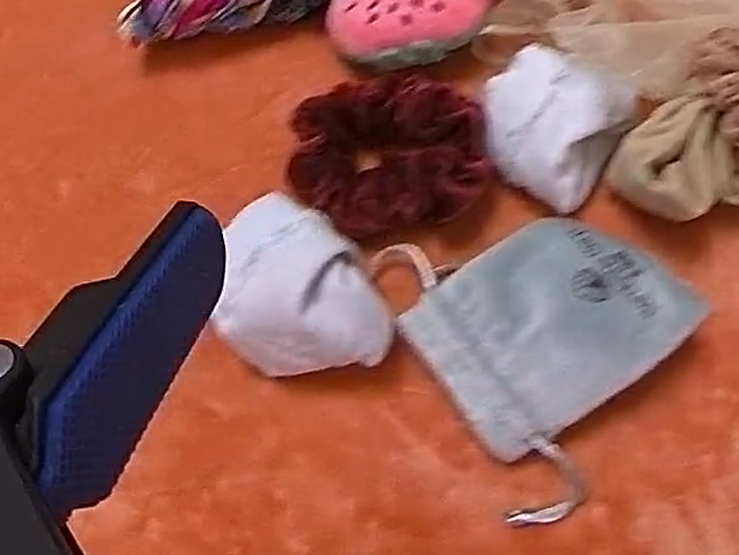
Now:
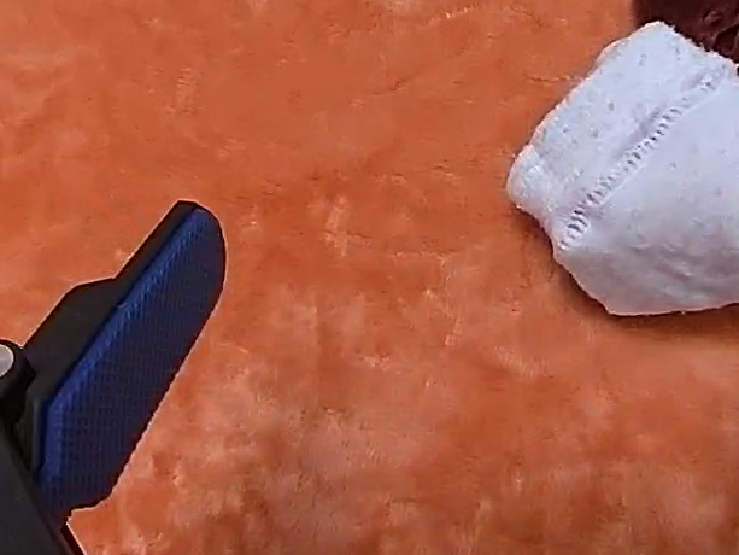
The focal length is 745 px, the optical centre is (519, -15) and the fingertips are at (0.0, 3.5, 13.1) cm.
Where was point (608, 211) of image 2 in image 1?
[236, 307]
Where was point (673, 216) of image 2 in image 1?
[267, 309]
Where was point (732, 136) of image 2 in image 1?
[301, 261]
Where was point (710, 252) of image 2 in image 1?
[292, 331]
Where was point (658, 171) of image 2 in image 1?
[258, 282]
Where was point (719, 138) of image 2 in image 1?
[293, 262]
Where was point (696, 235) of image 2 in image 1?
[281, 321]
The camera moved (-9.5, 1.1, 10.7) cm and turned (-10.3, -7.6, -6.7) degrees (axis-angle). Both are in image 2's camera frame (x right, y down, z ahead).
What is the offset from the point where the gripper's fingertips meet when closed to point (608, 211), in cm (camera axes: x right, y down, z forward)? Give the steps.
Match in image 1: (236, 307)
Lens distortion: too large to triangulate
Estimated depth ≈ 14.9 cm
Right of the camera ≈ 1.8 cm
Down from the camera ≈ 4.7 cm
From the fingertips = (right, down, depth) - fingertips = (1.8, 4.7, 14.9) - (0.0, 3.5, 13.1) = (1.8, 1.2, 1.8) cm
Would closing now pinch that exact spot? maybe
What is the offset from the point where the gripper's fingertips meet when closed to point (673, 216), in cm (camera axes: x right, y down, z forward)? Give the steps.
Match in image 1: (267, 309)
Lens distortion: too large to triangulate
Estimated depth ≈ 14.4 cm
Right of the camera ≈ 3.1 cm
Down from the camera ≈ 4.7 cm
From the fingertips = (right, down, depth) - fingertips = (3.1, 4.7, 14.4) - (0.0, 3.5, 13.1) = (3.1, 1.2, 1.3) cm
Would closing now pinch that exact spot? maybe
